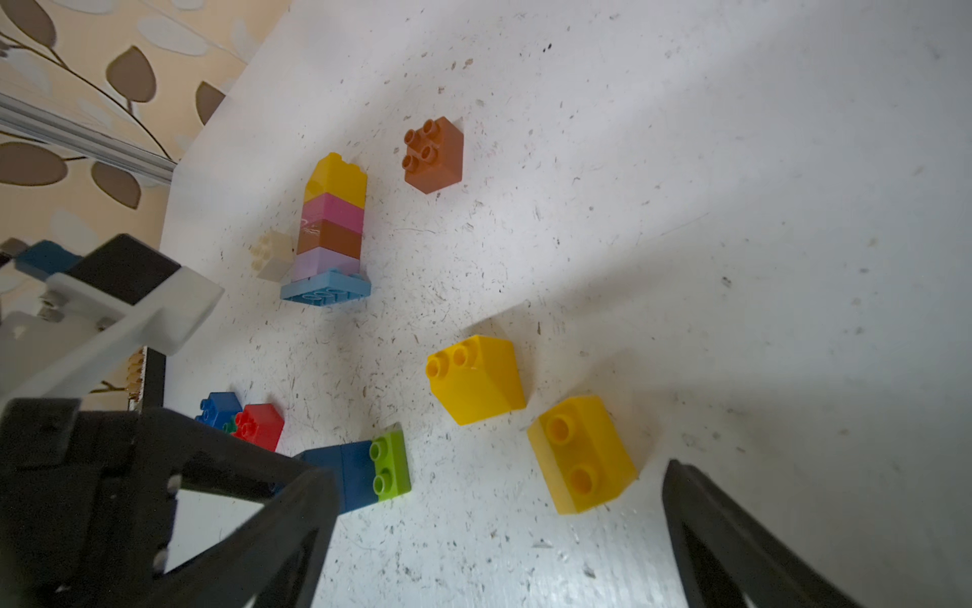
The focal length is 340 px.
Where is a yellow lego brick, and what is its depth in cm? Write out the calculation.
Position in the image: (474, 376)
Edge pixels: (432, 391), (516, 367)
Size in pixels = √((516 − 432)² + (391 − 367)²) = 87 px
True size ≈ 4.1 cm
Depth = focal length × true size / size in pixels = 340 × 4.1 / 87 = 16.0 cm
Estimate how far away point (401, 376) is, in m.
0.215
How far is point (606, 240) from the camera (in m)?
0.157
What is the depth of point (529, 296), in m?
0.174
